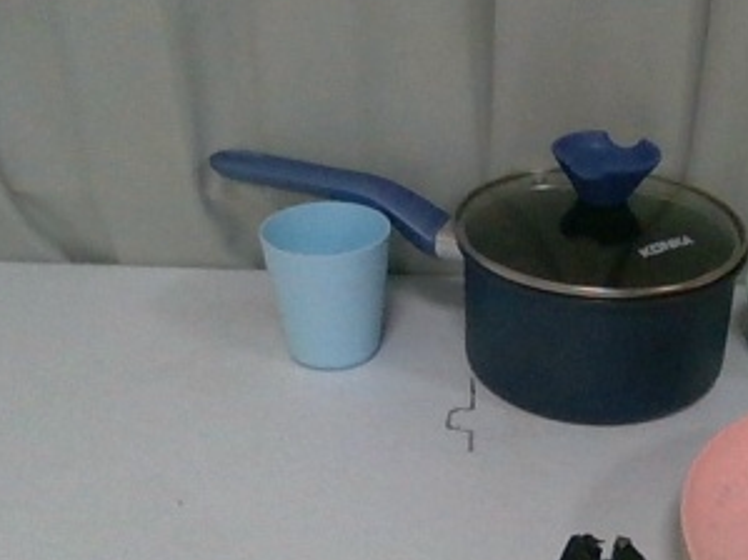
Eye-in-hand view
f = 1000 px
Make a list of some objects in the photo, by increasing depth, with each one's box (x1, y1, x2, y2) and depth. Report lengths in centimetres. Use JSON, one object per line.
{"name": "light blue cup", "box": [260, 200, 390, 370], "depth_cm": 55.4}
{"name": "blue saucepan with lid", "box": [210, 130, 748, 425], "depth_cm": 61.2}

